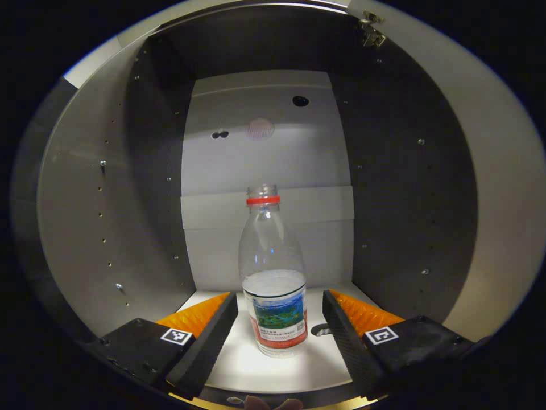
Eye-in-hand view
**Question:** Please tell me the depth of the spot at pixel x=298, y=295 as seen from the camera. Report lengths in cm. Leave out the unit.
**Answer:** 14.5

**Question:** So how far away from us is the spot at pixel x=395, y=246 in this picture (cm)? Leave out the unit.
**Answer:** 19.9

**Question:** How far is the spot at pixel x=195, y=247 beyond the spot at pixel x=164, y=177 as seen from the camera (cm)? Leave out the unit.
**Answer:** 5.5

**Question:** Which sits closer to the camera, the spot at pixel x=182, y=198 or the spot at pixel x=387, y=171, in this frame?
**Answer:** spot at pixel x=387, y=171

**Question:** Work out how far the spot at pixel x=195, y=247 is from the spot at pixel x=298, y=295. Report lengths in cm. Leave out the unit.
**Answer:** 25.3

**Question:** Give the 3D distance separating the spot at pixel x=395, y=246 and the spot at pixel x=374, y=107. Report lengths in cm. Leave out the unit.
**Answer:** 23.4

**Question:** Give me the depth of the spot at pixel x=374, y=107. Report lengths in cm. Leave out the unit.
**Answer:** 20.8

